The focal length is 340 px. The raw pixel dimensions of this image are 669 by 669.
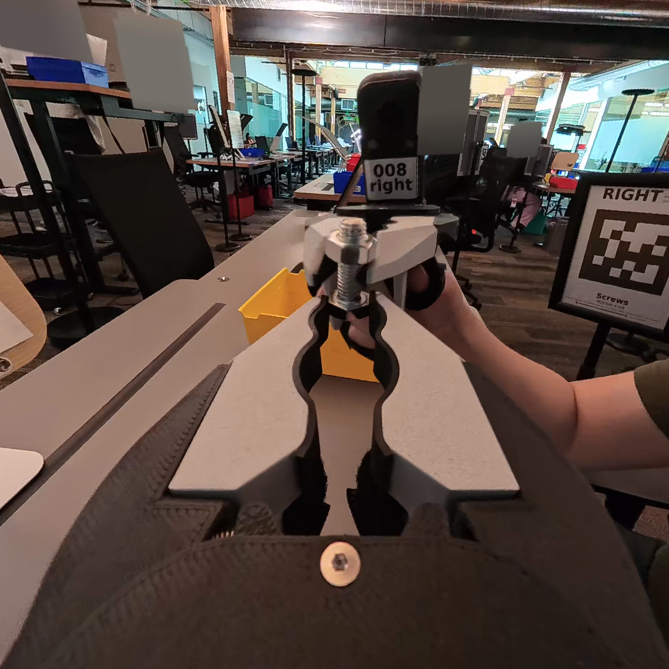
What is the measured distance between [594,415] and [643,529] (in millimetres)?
1126

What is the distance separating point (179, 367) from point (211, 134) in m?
4.348

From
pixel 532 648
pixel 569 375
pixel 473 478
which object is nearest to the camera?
pixel 532 648

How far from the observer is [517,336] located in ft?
6.965

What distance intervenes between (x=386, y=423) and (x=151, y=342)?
0.644 meters

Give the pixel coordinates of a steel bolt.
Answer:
(347, 276)

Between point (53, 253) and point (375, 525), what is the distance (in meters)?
2.452

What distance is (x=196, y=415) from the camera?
82mm

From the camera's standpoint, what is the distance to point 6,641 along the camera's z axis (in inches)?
10.34

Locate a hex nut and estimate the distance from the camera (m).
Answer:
[345, 248], 0.119 m

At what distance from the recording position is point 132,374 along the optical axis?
21.40 inches

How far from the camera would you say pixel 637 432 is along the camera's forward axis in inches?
12.73

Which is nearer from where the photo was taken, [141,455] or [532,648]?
[532,648]

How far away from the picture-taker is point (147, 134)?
290.9 centimetres

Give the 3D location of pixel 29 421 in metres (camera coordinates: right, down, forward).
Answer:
(-0.382, 0.109, 0.451)

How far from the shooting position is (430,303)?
21.4 centimetres

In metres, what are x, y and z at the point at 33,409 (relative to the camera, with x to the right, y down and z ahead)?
(-0.395, 0.098, 0.472)

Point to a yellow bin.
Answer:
[270,309]

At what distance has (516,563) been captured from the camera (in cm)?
5.2

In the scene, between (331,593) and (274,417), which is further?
(274,417)

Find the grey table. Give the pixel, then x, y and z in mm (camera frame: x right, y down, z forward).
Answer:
(121, 383), at (-312, 73, 521)
